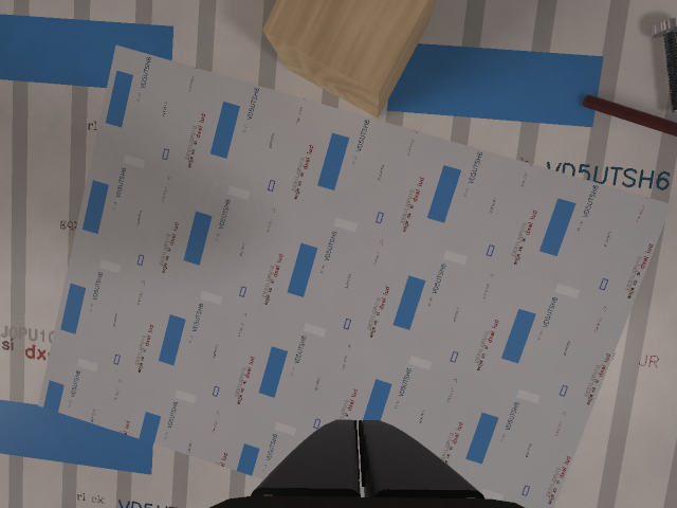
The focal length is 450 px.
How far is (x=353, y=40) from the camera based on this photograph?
179 millimetres

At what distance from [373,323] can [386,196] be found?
0.224ft

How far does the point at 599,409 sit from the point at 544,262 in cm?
8.4

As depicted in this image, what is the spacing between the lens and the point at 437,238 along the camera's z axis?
0.778 feet

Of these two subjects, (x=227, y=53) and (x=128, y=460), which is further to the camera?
(x=128, y=460)

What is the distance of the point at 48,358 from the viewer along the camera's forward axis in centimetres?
26.3

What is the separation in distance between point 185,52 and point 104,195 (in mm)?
89

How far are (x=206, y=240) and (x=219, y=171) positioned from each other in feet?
0.124

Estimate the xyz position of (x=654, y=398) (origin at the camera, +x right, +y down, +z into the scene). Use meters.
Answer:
(0.166, 0.076, 0.238)

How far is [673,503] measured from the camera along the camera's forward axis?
0.243 metres

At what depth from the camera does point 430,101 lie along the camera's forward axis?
230 millimetres

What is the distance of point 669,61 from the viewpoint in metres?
0.212

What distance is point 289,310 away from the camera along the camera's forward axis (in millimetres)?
248

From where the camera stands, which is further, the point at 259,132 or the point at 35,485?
the point at 35,485

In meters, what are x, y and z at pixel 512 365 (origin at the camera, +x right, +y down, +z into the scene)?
(0.093, 0.059, 0.241)

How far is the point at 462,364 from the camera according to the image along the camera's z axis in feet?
0.799
